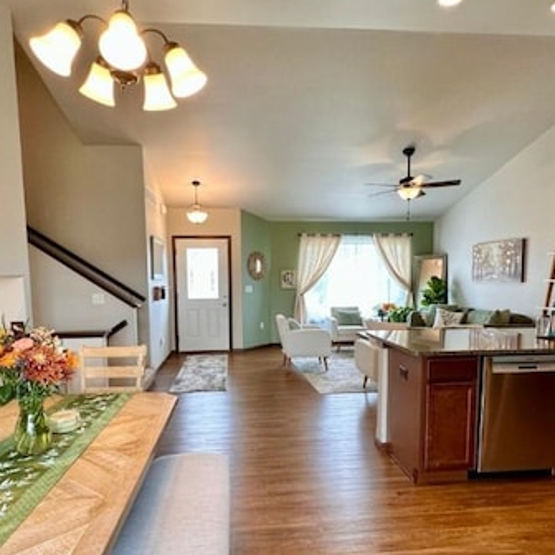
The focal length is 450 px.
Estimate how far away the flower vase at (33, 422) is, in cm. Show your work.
Edges: (33, 396), (33, 455)
Actual span: about 21.1 cm
Span in pixels = 455 - 396 = 59 px
Distance = focal length * actual span / span in pixels = 450 * 21.1 / 59 = 160.9 cm
